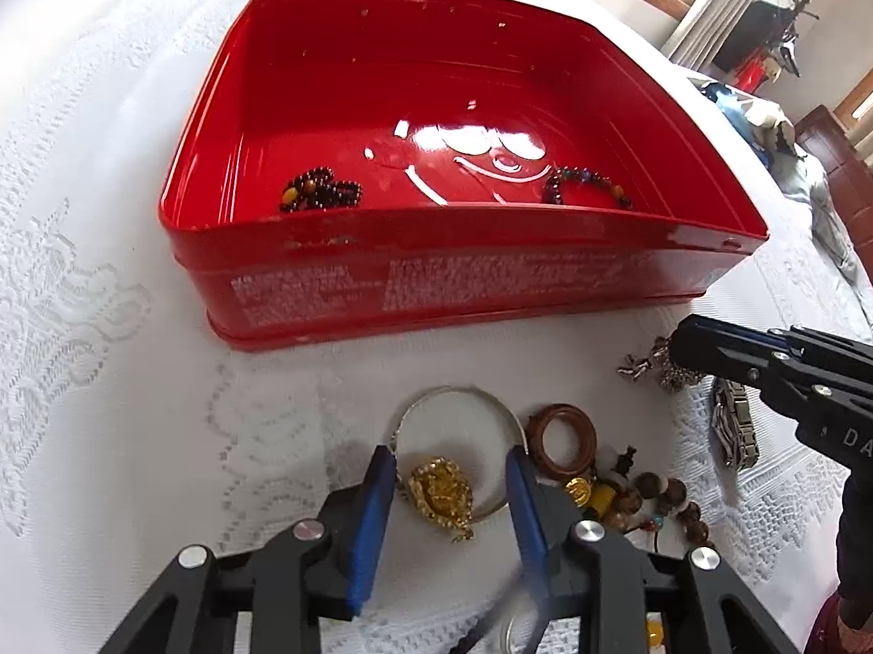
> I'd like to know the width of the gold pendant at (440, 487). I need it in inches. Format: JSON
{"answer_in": 0.7}
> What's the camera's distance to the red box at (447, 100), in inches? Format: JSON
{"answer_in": 8.5}
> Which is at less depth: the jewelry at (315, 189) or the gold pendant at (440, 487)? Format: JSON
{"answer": "gold pendant"}
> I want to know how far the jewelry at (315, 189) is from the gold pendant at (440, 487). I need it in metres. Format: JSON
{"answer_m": 0.129}
